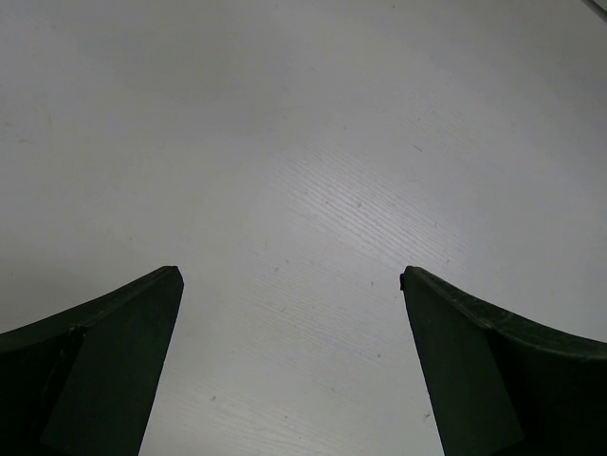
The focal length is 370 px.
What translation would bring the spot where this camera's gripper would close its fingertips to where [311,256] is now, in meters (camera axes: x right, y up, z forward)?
(0.011, -0.006, 0.206)

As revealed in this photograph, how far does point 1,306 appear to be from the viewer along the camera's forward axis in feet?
0.959

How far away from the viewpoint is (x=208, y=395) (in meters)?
0.332

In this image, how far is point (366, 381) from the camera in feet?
1.214

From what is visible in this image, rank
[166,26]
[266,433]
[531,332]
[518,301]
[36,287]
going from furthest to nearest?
[518,301], [266,433], [166,26], [36,287], [531,332]

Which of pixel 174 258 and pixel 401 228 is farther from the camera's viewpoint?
pixel 401 228

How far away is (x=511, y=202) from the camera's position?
41.4cm

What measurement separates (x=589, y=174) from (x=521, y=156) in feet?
0.335

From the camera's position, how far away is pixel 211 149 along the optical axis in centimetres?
33.2

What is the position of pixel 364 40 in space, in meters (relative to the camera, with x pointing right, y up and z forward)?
(0.059, 0.193, 0.370)

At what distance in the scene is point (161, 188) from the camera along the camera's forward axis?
12.68 inches

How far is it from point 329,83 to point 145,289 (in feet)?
0.994

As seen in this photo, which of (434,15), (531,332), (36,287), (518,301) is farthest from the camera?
(518,301)

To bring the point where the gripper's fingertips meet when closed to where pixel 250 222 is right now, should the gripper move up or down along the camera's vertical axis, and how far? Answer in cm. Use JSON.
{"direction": "up", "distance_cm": 2.6}

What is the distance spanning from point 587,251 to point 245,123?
42.5cm

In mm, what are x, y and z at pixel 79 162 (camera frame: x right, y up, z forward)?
(-189, 59, 306)

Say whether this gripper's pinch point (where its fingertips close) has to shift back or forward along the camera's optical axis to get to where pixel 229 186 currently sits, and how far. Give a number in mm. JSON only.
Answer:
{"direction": "forward", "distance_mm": 187}

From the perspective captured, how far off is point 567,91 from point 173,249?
0.476 m

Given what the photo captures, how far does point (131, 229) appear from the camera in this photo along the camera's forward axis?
1.036ft

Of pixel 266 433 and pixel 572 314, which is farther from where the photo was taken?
pixel 572 314

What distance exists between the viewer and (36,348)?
0.071 m

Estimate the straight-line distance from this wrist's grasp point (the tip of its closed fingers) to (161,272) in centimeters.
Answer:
4.9

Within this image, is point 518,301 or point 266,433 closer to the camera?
point 266,433

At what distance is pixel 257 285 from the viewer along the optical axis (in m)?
0.343

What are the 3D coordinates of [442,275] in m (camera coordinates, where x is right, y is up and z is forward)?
(0.144, -0.045, 0.392)

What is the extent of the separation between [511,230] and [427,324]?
349 millimetres

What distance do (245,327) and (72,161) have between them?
8.00 inches
